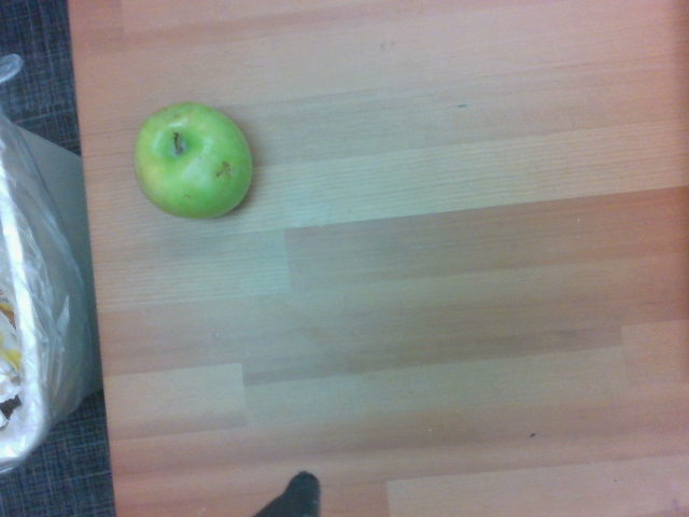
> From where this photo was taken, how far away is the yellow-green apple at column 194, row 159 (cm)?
approx. 36.4 centimeters
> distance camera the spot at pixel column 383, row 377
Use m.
approx. 0.404 meters
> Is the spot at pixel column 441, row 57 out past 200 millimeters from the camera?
yes
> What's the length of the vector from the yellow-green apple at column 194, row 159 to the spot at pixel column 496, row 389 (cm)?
approx. 22.6 centimeters
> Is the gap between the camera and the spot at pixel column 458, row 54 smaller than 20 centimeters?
no
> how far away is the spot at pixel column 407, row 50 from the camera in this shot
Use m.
approx. 0.408 meters
